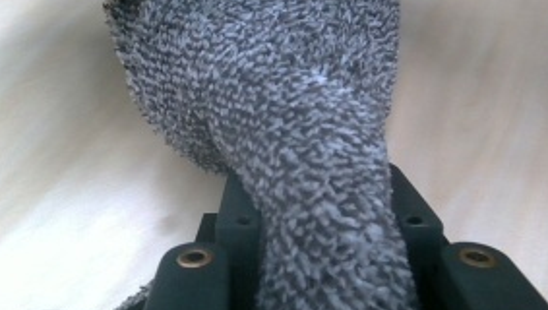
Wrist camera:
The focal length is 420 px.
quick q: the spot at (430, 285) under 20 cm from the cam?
Yes
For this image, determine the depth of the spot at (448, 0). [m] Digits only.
0.216
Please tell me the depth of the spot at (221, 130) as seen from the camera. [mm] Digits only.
88
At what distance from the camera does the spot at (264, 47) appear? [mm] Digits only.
91
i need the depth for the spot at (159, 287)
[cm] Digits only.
6.4
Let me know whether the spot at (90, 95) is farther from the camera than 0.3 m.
No
